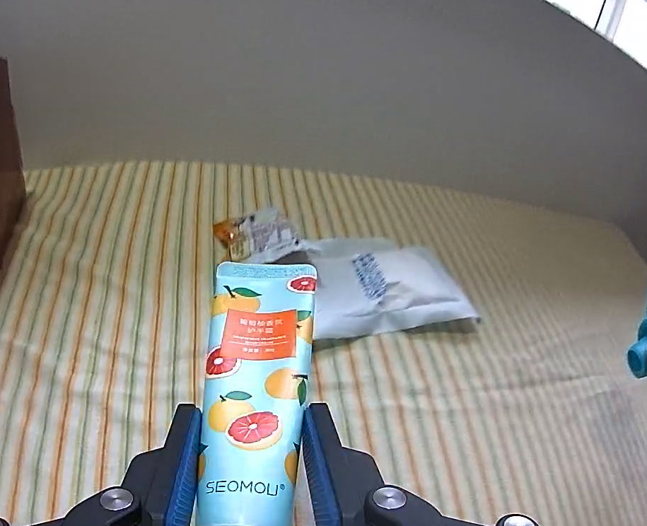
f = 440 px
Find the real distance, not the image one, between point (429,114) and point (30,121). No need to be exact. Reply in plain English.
A straight line from point (429,114) to point (30,121) would be 29 cm long.
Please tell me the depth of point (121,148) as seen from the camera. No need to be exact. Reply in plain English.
From the viewpoint of this photo, point (121,148) is 28 cm away.
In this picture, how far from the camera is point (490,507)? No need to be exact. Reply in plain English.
Relative to the camera, point (490,507) sits at a depth of 17 cm.
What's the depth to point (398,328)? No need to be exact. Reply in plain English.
Judging by eye, point (398,328) is 23 cm from the camera.
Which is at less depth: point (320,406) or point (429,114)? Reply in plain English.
In the depth comparison of point (320,406) and point (429,114), the closer one is point (320,406).
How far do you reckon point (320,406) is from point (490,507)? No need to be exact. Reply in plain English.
As the crow flies, point (320,406) to point (490,507) is 12 cm.
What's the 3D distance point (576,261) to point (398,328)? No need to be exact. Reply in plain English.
The vector from point (576,261) to point (398,328) has a length of 23 cm.
